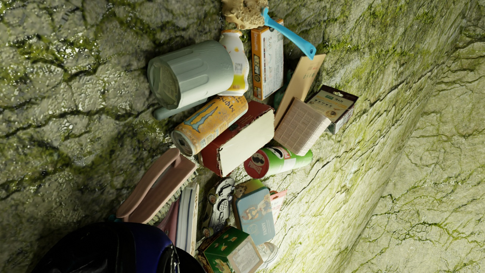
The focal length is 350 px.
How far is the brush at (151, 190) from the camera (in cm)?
57.4
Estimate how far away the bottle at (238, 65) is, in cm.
59.2
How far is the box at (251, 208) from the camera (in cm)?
84.6
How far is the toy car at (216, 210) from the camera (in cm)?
76.8
